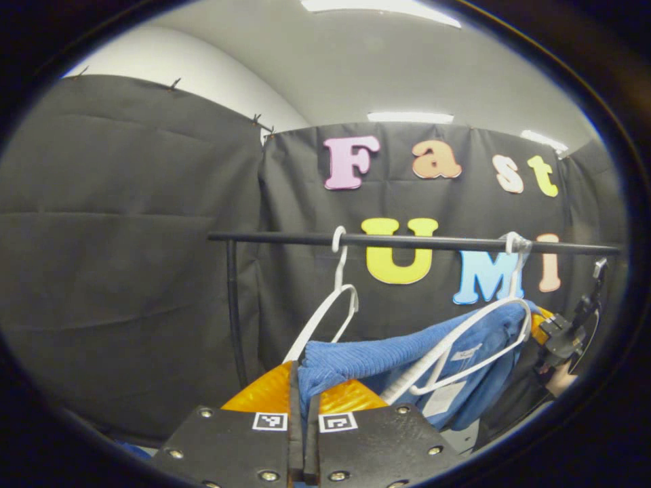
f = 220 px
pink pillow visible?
No.

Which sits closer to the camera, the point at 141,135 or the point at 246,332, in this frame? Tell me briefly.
Should be the point at 141,135.

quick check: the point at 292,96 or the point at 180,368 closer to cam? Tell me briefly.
The point at 180,368, I think.

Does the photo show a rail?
Yes.

